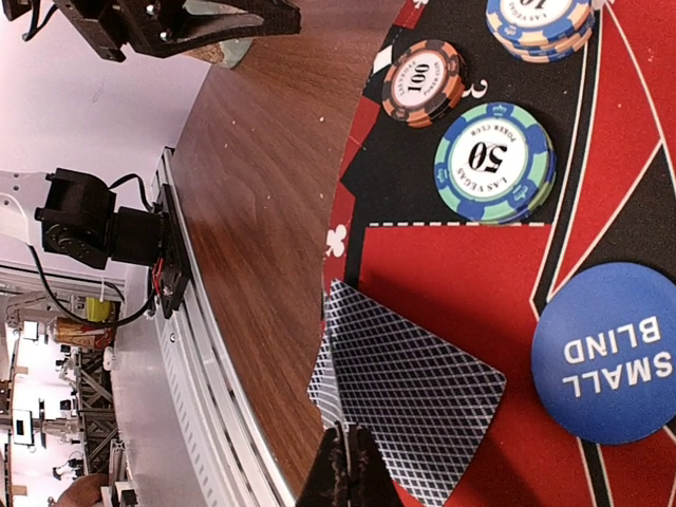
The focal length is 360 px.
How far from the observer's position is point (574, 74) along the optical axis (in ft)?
0.299

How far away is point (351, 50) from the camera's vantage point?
0.187 m

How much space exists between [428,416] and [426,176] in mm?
87

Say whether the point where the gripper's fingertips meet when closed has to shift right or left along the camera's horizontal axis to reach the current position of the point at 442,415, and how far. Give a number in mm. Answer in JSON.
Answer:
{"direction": "right", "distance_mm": 31}

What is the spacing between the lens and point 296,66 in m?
0.234

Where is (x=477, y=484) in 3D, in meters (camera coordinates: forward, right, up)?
(0.094, 0.044, -0.076)

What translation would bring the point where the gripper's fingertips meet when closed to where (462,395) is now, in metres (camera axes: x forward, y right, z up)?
(0.012, 0.036, 0.008)

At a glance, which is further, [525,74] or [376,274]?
[376,274]

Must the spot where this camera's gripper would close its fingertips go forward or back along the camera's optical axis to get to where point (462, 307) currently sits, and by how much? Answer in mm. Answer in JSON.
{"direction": "forward", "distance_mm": 21}

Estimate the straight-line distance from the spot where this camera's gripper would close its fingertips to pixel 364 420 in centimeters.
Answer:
4.1

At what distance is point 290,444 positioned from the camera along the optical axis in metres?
0.171

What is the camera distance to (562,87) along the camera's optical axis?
0.309 feet

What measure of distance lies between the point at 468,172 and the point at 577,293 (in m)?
0.050

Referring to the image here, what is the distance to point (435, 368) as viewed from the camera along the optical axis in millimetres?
113

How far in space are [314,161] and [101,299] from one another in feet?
1.964

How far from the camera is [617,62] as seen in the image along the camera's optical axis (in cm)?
7.9

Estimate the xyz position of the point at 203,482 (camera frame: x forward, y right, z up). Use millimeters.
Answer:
(239, -116, -191)

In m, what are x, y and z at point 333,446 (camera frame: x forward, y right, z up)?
(0.078, -0.002, -0.047)

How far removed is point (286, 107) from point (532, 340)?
209 mm

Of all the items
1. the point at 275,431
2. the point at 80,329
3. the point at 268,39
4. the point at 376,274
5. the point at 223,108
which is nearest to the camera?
the point at 376,274

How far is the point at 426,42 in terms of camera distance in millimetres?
133

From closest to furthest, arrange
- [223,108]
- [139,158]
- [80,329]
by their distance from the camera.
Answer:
[223,108]
[139,158]
[80,329]

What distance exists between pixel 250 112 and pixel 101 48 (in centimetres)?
15.8

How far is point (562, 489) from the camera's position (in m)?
0.075

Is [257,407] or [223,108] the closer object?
[257,407]

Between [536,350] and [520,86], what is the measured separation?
0.288ft

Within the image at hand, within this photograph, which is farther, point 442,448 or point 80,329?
point 80,329
